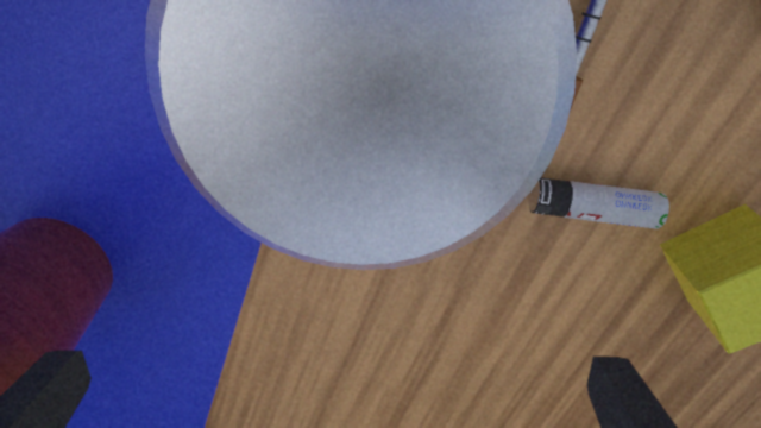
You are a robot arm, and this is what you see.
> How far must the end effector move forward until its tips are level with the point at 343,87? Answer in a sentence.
In the gripper's forward direction, the gap from the tips to the point at 343,87 measures 1.5 cm.
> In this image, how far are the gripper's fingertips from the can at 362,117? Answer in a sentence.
Right now, the can at 362,117 is 4.5 cm from the gripper tips.
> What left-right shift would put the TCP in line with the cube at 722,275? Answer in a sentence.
The arm's lateral step to align the jaws with the cube at 722,275 is 13.0 cm to the right.
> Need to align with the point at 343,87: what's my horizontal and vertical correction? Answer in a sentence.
Pointing the fingers straight at the point at 343,87 calls for a shift of 0.2 cm to the right and 4.7 cm up.
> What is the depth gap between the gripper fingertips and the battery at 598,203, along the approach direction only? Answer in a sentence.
Projected onto the approach axis, the distance from the fingertips to the battery at 598,203 comes to 11.1 cm.
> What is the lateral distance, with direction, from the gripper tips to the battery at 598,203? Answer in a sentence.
The left/right gap between the gripper fingers and the battery at 598,203 measures 8.8 cm to the right.
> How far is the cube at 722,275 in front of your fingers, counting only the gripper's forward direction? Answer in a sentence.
The gripper's remaining advance to be level with the cube at 722,275 is 9.2 cm.
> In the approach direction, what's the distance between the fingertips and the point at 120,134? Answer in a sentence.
The fingertips would come level with the point at 120,134 after a forward move of 12.8 cm.
